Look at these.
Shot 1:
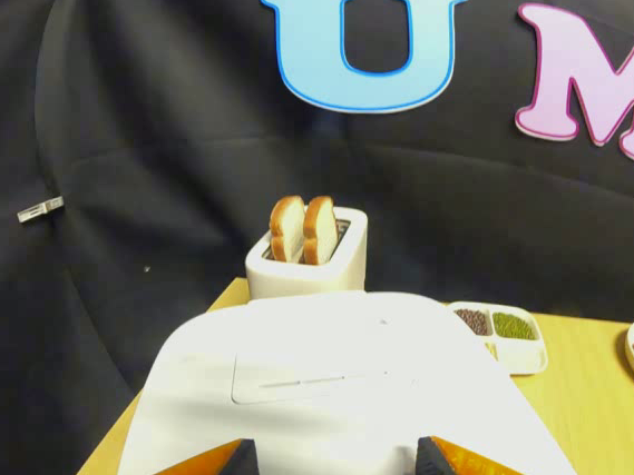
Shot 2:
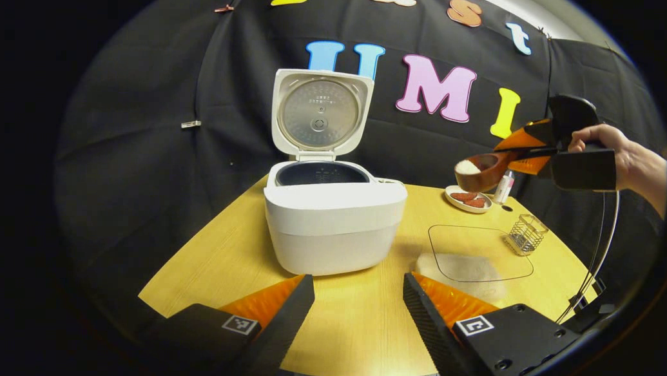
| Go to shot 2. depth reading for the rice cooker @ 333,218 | 29 centimetres. |
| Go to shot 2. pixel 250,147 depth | 90 centimetres. |
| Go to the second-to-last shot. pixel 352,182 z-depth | 59 centimetres. |
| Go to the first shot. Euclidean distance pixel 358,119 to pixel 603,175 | 44 centimetres. |
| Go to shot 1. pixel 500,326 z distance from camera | 49 centimetres. |
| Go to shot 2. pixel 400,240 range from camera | 49 centimetres. |
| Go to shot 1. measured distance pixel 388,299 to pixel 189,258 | 54 centimetres. |
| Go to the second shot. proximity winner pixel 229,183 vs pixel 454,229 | Pixel 454,229. |
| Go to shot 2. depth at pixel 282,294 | 12 centimetres. |
